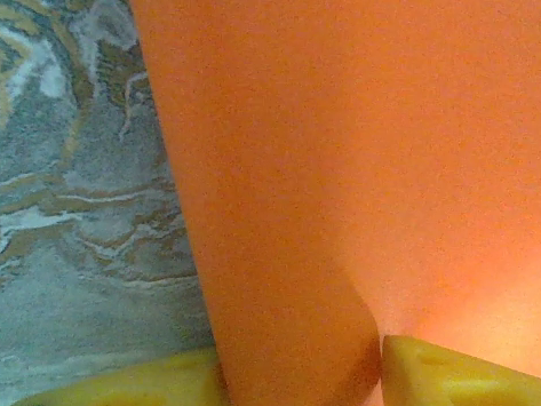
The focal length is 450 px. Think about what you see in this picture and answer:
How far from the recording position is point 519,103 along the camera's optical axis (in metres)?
0.083

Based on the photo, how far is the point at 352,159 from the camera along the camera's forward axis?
7.6 cm

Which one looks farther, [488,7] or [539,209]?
[539,209]

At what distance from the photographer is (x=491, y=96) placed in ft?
0.264

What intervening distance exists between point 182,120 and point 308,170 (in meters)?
0.022

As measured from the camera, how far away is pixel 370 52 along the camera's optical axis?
0.071m

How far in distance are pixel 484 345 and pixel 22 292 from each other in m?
0.098

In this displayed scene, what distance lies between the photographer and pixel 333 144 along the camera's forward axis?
0.074 m

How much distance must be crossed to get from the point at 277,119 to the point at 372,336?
49 millimetres

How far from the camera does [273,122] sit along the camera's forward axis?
0.070m

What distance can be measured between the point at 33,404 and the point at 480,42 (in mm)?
92

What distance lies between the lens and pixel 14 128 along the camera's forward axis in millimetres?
66

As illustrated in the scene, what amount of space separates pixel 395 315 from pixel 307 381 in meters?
0.022

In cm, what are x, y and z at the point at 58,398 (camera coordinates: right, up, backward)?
(-3.2, -2.9, -6.9)

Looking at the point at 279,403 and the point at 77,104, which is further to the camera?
the point at 279,403

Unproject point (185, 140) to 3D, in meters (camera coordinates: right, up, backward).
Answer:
(-0.013, 0.009, -0.068)

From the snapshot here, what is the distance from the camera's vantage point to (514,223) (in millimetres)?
94

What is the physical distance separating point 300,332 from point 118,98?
5.1cm

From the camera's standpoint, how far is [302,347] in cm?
8.6

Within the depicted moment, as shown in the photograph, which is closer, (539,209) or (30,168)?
(30,168)

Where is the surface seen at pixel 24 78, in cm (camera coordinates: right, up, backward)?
(-3.4, 1.8, -6.4)
